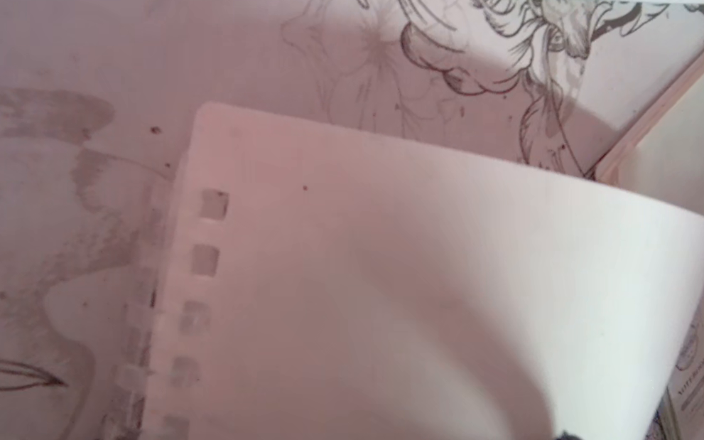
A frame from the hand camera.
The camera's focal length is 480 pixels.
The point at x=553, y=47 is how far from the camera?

14.9 centimetres

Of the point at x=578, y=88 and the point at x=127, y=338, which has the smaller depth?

the point at x=127, y=338

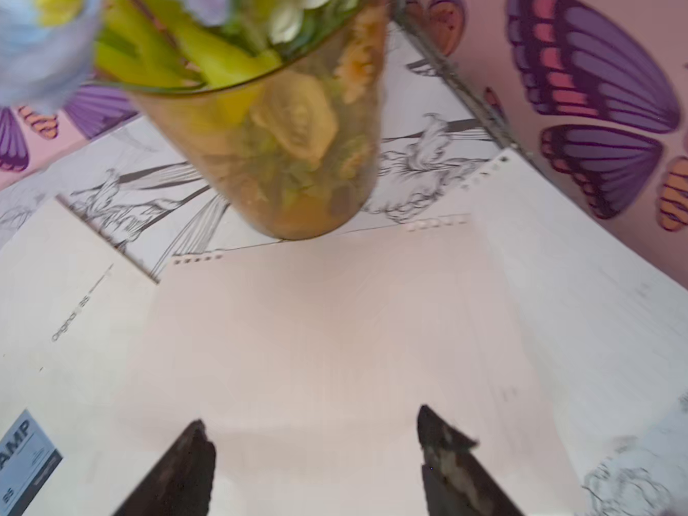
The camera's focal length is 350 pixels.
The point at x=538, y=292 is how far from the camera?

25.6 centimetres

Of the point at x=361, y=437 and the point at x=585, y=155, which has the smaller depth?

the point at x=361, y=437

